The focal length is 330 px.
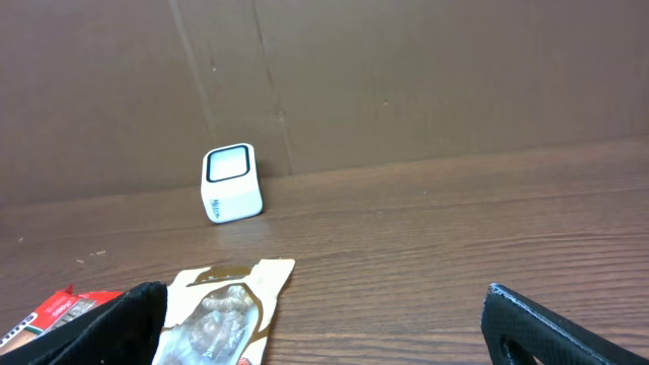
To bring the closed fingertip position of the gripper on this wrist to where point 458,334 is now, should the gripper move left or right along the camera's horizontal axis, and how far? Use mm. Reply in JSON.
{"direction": "right", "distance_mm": 119}

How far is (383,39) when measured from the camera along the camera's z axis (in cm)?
54.5

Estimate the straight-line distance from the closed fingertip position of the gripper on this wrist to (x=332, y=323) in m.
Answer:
0.24

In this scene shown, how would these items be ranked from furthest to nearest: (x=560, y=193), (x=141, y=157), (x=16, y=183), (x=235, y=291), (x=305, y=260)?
1. (x=16, y=183)
2. (x=141, y=157)
3. (x=560, y=193)
4. (x=305, y=260)
5. (x=235, y=291)

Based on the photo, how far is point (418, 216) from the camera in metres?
0.46

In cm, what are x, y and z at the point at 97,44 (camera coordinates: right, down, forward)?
(-41.8, -25.7, 60.9)

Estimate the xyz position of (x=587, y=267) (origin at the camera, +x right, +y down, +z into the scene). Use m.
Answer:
(0.264, 0.085, 0.324)

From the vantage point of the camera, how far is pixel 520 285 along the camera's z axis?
1.042 feet

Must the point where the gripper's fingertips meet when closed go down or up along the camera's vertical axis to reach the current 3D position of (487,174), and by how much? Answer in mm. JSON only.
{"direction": "up", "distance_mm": 45}

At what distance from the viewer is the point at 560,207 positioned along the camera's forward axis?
0.42 m

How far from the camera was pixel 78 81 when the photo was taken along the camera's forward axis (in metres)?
0.65

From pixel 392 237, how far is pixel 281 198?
0.23 metres

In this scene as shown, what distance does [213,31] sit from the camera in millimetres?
574

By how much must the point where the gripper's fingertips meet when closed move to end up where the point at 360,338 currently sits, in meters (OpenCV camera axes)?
(0.035, 0.107, 0.202)

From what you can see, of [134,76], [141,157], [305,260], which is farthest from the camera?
[141,157]

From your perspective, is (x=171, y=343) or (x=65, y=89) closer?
(x=171, y=343)

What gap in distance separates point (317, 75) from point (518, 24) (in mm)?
329

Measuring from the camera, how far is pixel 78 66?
0.63 m

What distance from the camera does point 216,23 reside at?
567 mm

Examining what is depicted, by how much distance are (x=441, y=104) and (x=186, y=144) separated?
503mm

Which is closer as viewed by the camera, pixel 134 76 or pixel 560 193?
pixel 560 193

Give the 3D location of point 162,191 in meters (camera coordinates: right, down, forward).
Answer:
(-0.343, 0.021, 0.707)

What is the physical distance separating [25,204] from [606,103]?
1230 mm

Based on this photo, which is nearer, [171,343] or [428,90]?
[171,343]

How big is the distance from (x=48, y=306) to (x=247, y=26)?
19.03 inches

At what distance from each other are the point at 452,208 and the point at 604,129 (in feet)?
1.13

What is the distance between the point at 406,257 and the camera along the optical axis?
0.38 metres
